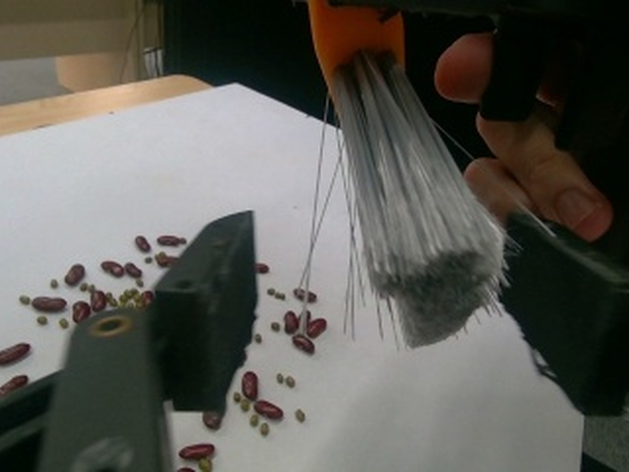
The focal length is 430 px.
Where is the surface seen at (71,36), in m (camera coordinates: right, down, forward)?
(-0.806, -0.665, 1.454)

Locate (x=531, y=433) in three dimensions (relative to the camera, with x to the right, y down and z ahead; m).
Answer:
(0.125, 0.114, 0.237)

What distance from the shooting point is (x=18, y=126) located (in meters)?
0.44

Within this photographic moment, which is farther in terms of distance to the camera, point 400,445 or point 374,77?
point 400,445

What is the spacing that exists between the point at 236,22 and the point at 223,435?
1.20 meters

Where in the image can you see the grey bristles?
(417, 227)

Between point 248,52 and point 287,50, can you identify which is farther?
point 248,52

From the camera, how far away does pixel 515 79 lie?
12.1cm

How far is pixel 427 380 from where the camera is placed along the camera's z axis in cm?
25.6

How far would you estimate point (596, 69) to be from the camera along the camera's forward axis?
95mm

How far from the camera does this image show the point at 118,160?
393 mm

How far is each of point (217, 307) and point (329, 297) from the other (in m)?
0.22

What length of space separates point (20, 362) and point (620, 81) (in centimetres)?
27.3

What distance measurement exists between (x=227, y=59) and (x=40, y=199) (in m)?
1.05

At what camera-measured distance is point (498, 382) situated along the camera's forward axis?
0.862ft

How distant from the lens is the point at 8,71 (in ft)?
4.49

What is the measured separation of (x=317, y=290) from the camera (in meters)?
0.30

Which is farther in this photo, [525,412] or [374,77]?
[525,412]
